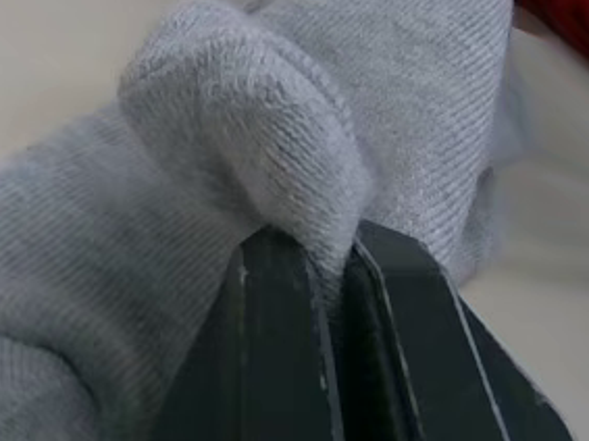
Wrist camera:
Along the camera's optical axis, how much farther is the surface at <504, 265> than the surface at <375, 71>? No need to be exact. 7 centimeters farther.
Depth estimate for the surface at <165, 150>, please. No need to be exact. Roughly 10 centimeters.
Give me the range from the camera to the surface at <329, 132>. No need to be exact. Maybe 9 centimeters.
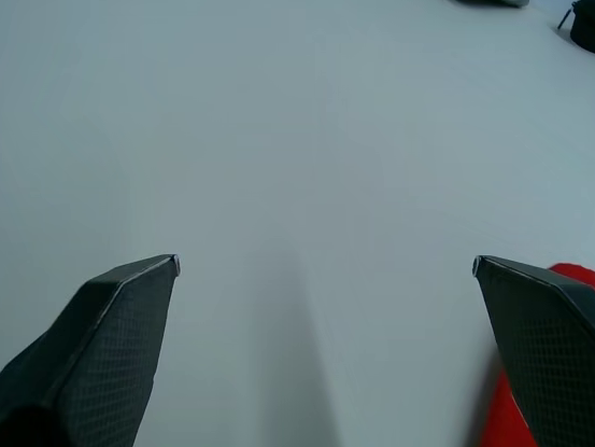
Along the camera's optical axis, how much farther is the surface at <287, 330> than the surface at <588, 438>? No need to be exact. 10 centimeters farther.
Depth estimate for the surface at <169, 287>, please. No need to be exact. Roughly 10 centimeters.
Give me the range from the camera to the surface at <516, 291>. No need to be exact. Maybe 8 centimeters.
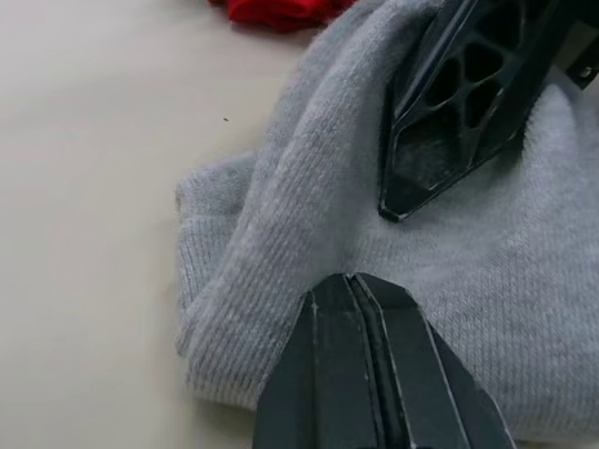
Depth estimate for the surface at <280, 426>, please. No need to be exact. Roughly 6 centimeters.
Give me the range from the camera to the surface at <279, 238>. No need to be exact. Maybe 9 centimeters.
